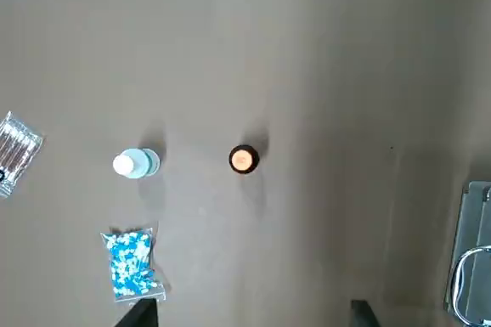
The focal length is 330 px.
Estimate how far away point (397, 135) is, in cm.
56.6
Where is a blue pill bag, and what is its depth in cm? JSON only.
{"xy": [132, 263], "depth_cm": 57.7}
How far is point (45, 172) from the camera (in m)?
0.560
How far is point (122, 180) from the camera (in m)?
0.565
